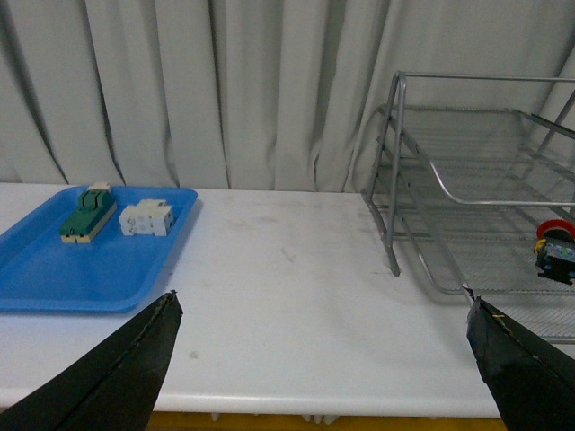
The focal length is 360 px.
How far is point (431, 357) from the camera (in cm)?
40.1
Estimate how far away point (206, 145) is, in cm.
67.3
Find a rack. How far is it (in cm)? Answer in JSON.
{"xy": [395, 179], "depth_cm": 51.4}
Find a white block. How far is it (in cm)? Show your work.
Location: (145, 217)
Endpoints: (119, 218), (172, 218)
Span in pixels = 172 − 119 = 53 px
Physical span ≈ 8.1 cm
Depth = focal length × physical span ÷ span in pixels = 360 × 8.1 ÷ 53 = 55.0 cm
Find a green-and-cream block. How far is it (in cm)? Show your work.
Location: (87, 213)
Endpoints: (69, 243), (109, 187)
Span in pixels = √((109 − 69)² + (243 − 187)²) = 69 px
Physical span ≈ 11.8 cm
Depth = focal length × physical span ÷ span in pixels = 360 × 11.8 ÷ 69 = 61.6 cm
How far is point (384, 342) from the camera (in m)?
0.42
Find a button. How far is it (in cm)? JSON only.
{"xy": [555, 248], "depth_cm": 36.5}
